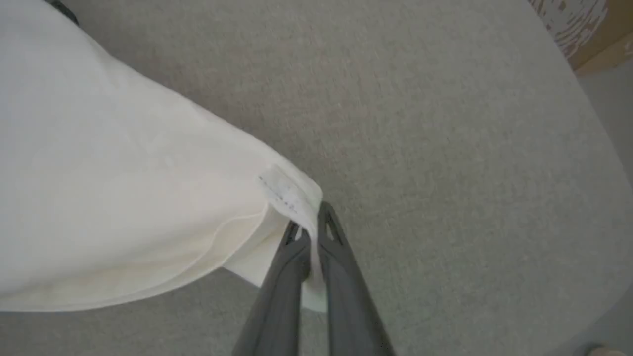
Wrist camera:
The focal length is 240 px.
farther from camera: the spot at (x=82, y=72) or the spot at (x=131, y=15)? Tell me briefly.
The spot at (x=131, y=15).
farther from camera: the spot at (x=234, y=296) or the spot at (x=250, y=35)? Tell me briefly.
The spot at (x=250, y=35).
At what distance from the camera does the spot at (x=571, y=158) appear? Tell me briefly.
About 14.4 cm from the camera.
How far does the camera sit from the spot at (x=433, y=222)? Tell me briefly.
Its depth is about 13.2 cm.
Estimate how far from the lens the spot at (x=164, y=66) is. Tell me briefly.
Depth: 14.3 cm.
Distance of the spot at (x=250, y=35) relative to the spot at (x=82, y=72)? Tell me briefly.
Roughly 9.6 cm in a straight line.
